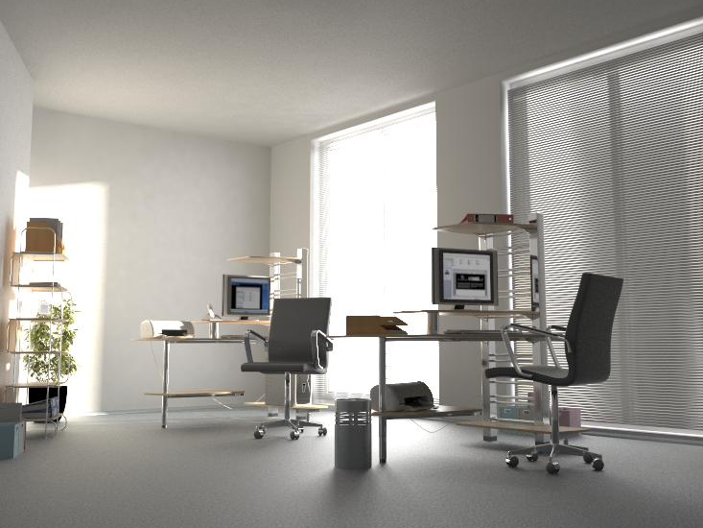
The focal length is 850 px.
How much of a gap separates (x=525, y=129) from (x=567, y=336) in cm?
302

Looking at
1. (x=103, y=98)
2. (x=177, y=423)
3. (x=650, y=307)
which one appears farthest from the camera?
(x=103, y=98)

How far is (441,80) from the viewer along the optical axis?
745cm

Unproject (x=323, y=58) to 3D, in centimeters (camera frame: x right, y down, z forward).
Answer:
(-23, -168, 689)

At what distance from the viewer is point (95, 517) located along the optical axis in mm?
3447

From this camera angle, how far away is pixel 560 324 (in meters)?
6.69

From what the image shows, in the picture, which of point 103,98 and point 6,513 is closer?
point 6,513

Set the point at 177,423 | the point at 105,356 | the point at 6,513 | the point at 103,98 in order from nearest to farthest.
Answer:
the point at 6,513, the point at 177,423, the point at 103,98, the point at 105,356

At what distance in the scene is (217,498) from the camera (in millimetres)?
3841

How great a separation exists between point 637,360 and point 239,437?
117 inches

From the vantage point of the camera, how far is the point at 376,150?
8.81 meters

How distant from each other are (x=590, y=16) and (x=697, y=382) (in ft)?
8.74

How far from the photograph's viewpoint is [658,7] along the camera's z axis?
5776 mm

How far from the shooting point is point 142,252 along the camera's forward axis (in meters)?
8.97

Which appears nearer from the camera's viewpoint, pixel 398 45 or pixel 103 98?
pixel 398 45

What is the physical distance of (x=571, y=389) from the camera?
21.6 feet

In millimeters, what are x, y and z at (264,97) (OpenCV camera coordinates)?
(-823, -1573, 8017)

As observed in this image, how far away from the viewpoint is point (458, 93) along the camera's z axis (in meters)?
7.63

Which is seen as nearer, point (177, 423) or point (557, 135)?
point (557, 135)

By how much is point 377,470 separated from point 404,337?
80 centimetres

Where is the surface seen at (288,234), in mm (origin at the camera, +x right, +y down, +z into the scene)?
(-715, -334, 9671)

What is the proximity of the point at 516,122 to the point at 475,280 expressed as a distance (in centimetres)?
204

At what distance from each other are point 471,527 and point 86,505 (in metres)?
1.66
